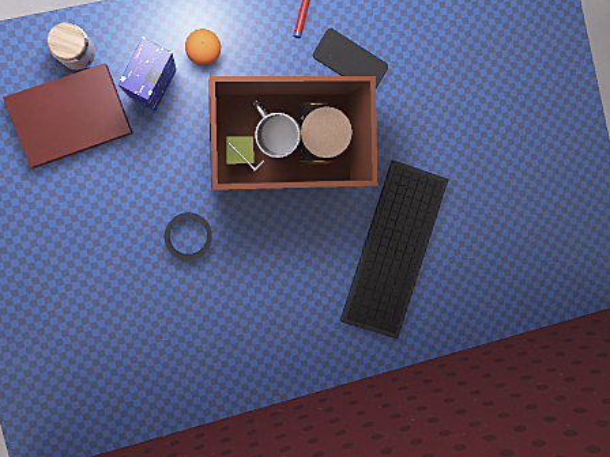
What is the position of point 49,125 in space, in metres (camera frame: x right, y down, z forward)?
(-0.491, -0.197, 1.094)

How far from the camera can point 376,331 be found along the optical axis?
4.134 feet

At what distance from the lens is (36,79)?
1.113 meters

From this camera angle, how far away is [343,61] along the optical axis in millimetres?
1206

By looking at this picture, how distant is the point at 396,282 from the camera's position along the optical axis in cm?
125.6

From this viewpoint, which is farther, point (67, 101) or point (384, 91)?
point (384, 91)

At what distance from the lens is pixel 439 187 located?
1.255m

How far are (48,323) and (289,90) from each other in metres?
0.666

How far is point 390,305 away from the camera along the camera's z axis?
1.260 meters

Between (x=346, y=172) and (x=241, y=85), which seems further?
(x=346, y=172)

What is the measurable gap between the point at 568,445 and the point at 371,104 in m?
0.621

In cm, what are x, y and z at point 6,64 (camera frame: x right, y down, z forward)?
(-58.4, -32.0, 110.1)

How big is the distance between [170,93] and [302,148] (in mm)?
291

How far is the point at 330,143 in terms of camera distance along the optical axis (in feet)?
3.680

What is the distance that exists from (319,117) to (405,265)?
372 millimetres

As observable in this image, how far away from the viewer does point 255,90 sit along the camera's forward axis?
112.6cm
